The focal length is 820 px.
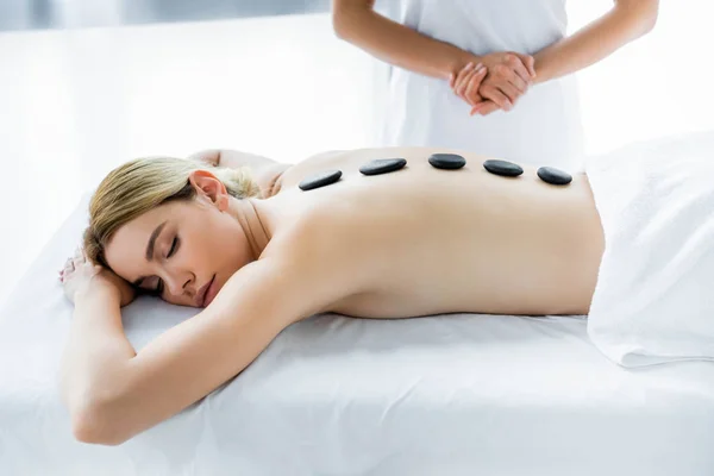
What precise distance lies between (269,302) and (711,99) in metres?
1.87

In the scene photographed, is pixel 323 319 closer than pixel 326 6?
Yes

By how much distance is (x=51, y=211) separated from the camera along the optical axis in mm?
2518

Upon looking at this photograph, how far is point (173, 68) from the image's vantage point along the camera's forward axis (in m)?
2.83

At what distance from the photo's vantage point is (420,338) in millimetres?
1258

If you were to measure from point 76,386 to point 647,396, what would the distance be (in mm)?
773

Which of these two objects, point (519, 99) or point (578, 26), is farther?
point (578, 26)

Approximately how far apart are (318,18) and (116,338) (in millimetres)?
1811

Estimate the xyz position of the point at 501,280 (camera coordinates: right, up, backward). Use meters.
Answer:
(0.23, -0.07, -1.31)

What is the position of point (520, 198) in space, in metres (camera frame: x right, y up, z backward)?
(0.27, 0.07, -1.35)

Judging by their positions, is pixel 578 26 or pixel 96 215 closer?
pixel 96 215

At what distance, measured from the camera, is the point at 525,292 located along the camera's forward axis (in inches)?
51.9

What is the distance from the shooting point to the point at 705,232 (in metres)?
1.19

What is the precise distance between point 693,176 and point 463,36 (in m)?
0.65

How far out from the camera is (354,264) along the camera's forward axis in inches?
49.6

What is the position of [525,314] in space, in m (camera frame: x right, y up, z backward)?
(0.28, -0.13, -1.34)

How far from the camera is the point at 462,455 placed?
1118mm

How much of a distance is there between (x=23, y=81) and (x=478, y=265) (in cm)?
215

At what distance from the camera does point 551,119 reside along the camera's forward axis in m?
1.79

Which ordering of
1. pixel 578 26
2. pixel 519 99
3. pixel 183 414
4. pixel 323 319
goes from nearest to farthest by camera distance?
pixel 183 414, pixel 323 319, pixel 519 99, pixel 578 26

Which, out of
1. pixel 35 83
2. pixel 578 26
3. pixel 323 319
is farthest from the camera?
pixel 35 83

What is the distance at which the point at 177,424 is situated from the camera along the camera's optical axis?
3.72 feet

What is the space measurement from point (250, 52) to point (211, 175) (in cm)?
151
